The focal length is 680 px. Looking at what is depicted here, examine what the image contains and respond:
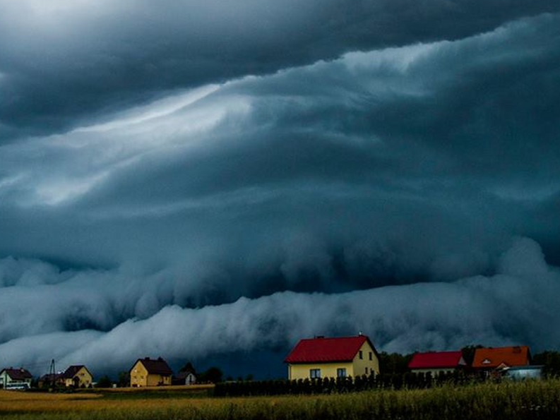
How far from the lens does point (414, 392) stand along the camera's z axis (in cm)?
2767

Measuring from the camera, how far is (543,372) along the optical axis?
4732cm

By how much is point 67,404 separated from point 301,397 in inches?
1517

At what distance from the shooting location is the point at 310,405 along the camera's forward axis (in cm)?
2822

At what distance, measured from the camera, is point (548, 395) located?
25.1m

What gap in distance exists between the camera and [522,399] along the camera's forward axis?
83.4 ft

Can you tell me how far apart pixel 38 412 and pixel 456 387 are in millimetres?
37170

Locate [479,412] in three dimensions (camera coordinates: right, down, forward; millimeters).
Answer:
(7286, 7412, 25366)

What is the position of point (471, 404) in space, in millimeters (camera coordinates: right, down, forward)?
(7130, 7284, 25904)

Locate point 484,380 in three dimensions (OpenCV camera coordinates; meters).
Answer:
(10.46, 8.78, 35.69)

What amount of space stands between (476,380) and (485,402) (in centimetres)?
1048

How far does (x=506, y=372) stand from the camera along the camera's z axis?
53.5 metres

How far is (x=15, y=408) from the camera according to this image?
200 ft

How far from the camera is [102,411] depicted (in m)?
32.2

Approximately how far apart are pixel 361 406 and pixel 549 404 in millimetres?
6842

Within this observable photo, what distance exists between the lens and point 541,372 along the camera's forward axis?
154 feet
